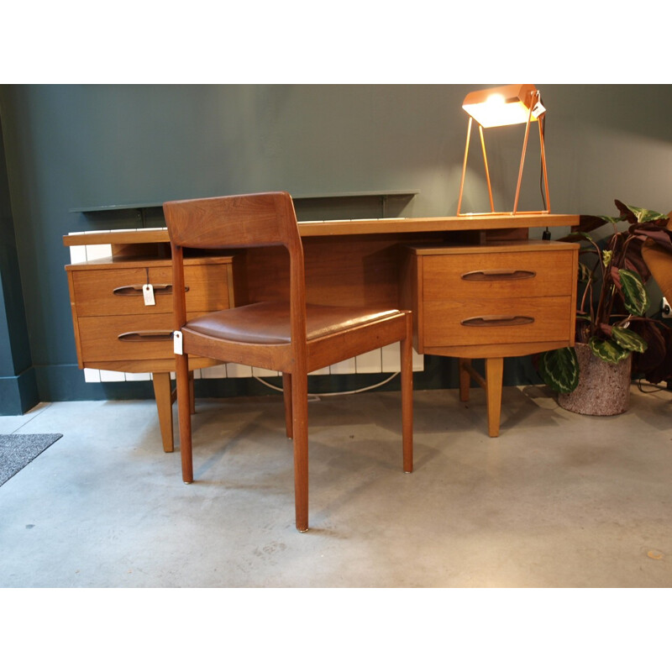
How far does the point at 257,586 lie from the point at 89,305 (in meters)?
0.96

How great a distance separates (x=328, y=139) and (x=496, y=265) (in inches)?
35.3

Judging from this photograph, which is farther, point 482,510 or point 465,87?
point 465,87

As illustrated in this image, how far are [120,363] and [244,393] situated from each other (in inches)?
28.8

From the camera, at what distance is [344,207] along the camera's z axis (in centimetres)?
223

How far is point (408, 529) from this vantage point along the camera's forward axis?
133 cm

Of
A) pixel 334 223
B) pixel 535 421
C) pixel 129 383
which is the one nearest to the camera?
pixel 334 223

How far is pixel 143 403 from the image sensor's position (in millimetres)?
2314

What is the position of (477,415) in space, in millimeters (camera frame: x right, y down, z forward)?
(506, 284, 2064)

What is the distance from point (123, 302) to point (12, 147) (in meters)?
1.02

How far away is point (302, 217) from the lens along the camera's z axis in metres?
2.23

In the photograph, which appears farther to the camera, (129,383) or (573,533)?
(129,383)

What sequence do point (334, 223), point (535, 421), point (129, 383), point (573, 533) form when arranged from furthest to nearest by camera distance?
point (129, 383), point (535, 421), point (334, 223), point (573, 533)

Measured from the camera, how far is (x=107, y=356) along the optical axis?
1701 millimetres

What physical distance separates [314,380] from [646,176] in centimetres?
153

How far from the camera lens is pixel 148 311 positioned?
5.50 feet

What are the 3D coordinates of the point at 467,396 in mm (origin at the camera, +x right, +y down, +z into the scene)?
(503, 230, 2211)

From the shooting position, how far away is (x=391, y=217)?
7.34ft

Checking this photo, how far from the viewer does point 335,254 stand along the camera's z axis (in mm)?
2064

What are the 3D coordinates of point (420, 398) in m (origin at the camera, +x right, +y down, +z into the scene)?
(0.33, 0.25, 2.28)

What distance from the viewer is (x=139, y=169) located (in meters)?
2.20

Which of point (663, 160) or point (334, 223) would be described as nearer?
point (334, 223)

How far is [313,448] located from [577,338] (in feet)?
3.29
